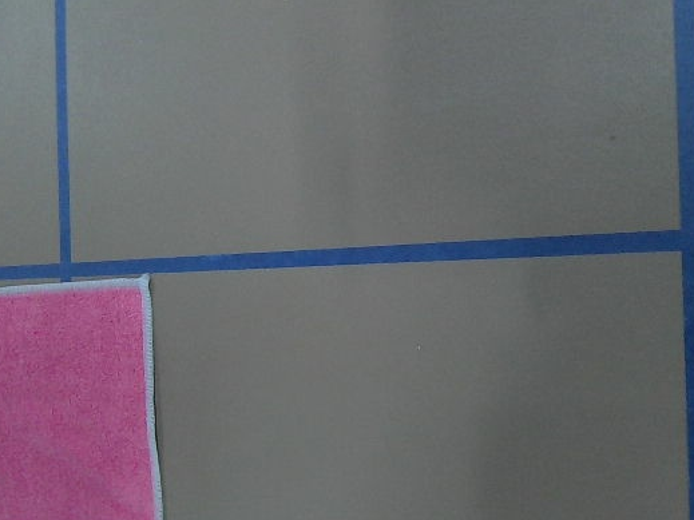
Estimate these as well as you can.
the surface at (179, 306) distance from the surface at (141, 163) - 10.1cm
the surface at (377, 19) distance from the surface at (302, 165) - 9.3cm
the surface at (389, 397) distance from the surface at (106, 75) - 29.5cm
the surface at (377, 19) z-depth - 35.5cm
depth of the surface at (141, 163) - 42.1cm
